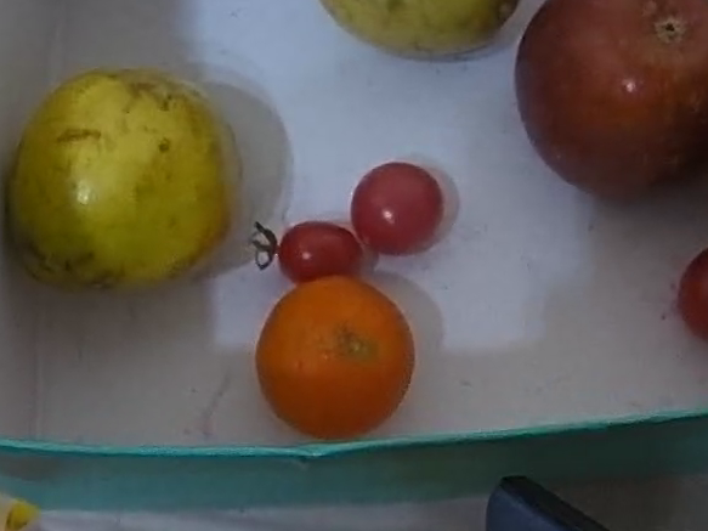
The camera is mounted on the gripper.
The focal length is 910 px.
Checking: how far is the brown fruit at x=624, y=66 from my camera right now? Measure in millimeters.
The depth is 226 mm.

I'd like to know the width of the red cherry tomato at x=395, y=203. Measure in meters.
0.027 m or so.

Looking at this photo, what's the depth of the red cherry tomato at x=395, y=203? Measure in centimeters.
It's about 25.2 cm away.

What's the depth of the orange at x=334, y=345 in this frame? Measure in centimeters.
22.3 cm or so.

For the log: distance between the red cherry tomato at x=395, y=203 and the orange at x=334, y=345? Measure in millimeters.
Estimated: 52 mm.

